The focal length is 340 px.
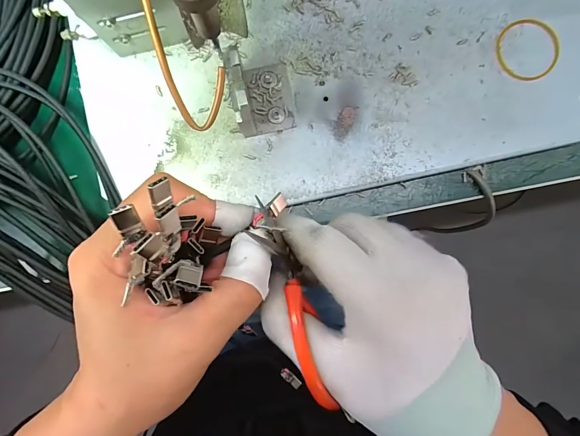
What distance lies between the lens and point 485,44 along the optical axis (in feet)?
0.86

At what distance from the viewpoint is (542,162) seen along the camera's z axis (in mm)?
269

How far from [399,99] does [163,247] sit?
0.22m

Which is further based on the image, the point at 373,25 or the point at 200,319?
the point at 373,25

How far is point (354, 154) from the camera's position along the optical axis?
0.26 meters

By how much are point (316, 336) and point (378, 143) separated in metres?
0.16

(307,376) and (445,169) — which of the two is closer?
(307,376)

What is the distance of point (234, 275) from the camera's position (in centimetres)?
14.2

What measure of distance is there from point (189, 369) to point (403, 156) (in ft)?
0.67

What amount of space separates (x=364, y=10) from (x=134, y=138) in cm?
20.0

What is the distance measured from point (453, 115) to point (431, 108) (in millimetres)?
18

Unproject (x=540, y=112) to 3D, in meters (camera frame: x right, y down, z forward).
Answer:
(0.190, -0.079, 0.261)

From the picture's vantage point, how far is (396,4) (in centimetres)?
26.4

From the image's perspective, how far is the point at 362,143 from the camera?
259 millimetres

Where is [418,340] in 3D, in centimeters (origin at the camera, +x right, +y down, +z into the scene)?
(5.4, 5.1, 14.4)

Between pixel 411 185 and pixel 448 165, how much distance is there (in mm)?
29

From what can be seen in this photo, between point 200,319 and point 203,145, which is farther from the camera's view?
point 203,145

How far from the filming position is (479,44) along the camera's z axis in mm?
262

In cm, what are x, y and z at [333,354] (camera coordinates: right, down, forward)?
(2.0, 6.2, 15.7)

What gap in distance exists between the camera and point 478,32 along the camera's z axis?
10.32 inches

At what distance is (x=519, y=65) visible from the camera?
0.26 metres
